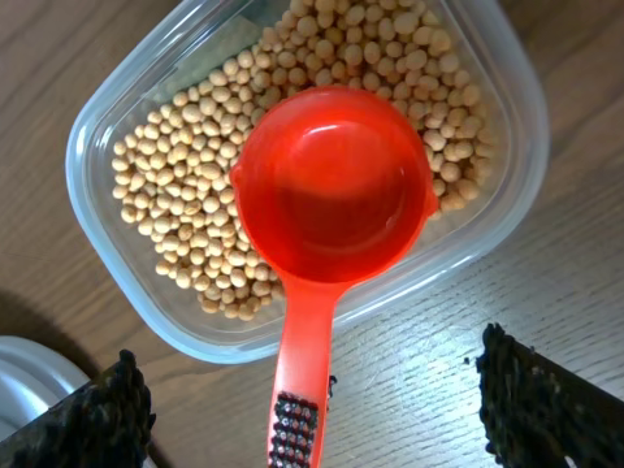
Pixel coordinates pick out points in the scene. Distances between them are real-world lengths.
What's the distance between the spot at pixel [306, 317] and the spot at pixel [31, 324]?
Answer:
My estimate is 9.9 in.
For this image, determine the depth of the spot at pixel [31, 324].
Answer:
That's 11.4 in.
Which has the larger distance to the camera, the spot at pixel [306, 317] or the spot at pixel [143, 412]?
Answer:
The spot at pixel [306, 317] sits farther back.
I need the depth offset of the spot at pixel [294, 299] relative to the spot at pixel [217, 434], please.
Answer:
My estimate is -5.3 in.
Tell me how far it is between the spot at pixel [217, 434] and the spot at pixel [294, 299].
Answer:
About 7.2 in apart.
